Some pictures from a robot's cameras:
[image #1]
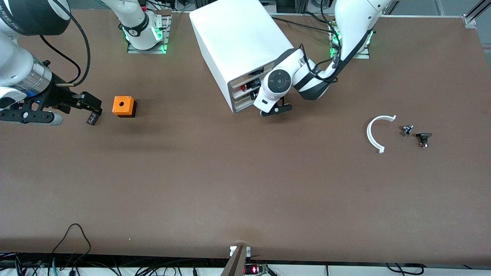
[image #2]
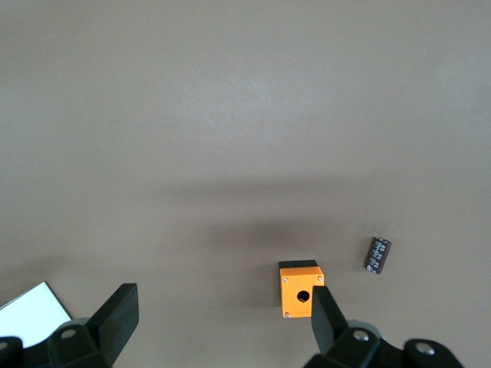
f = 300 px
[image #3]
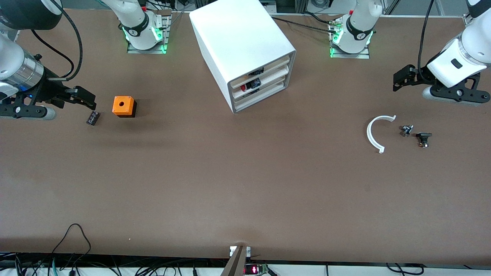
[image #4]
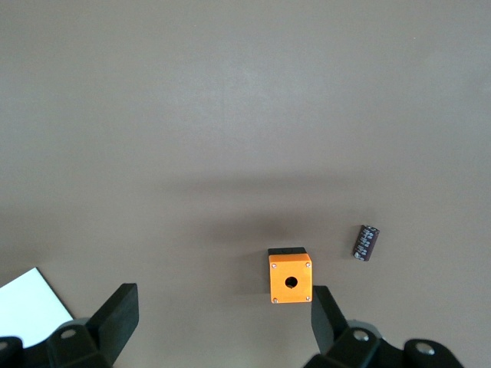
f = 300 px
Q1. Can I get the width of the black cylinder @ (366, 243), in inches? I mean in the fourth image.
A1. 1.3 inches

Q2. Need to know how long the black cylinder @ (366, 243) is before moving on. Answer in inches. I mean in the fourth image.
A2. 2.6 inches

